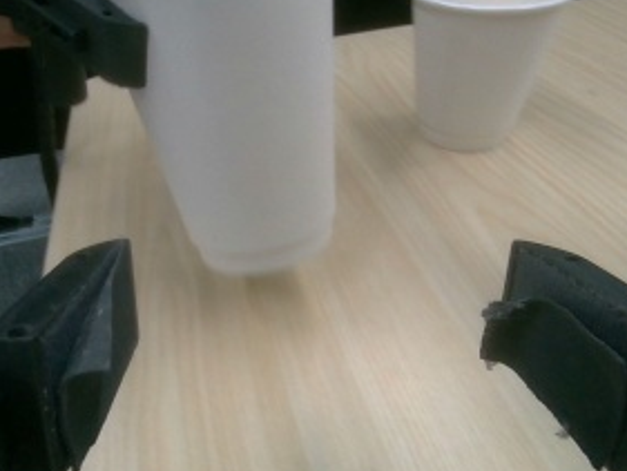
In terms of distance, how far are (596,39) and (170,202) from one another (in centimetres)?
40.5

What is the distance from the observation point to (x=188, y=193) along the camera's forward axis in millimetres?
187

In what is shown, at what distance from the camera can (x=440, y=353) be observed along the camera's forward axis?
210 mm

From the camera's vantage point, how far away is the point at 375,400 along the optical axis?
0.195 metres

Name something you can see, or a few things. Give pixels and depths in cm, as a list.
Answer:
- cup (246,108): 16.2 cm

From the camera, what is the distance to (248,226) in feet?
0.625

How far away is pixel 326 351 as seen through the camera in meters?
0.211

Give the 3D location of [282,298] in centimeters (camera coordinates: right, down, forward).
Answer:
(-1.5, 3.0, 23.4)

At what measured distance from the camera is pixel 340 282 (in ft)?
0.791

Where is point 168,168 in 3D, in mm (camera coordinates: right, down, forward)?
(-57, -26, 185)

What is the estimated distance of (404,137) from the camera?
0.338m

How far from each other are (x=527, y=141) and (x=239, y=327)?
231 millimetres

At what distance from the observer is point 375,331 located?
0.219 metres

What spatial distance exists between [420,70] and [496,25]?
5.6 cm

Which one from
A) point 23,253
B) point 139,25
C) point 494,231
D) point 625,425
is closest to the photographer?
point 625,425

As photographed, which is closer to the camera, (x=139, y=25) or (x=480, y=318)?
(x=139, y=25)

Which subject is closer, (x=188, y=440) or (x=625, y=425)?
(x=625, y=425)

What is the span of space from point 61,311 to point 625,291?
8.3 centimetres
